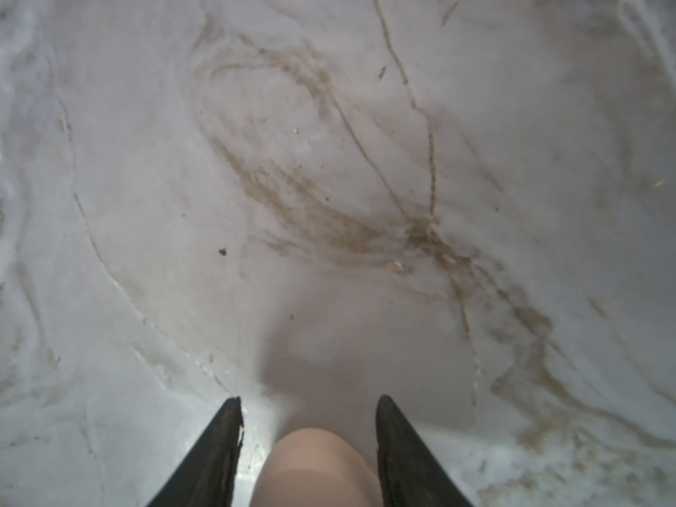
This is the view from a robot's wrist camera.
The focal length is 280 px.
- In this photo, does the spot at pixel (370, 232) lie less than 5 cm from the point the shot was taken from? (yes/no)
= No.
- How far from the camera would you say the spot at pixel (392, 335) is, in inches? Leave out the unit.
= 4.2
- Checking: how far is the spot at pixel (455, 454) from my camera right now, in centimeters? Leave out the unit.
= 10.8
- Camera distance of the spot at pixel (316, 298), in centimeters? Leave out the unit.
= 10.6
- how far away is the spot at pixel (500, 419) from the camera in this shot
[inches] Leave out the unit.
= 4.2
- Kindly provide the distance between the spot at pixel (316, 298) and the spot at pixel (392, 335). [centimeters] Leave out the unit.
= 3.0
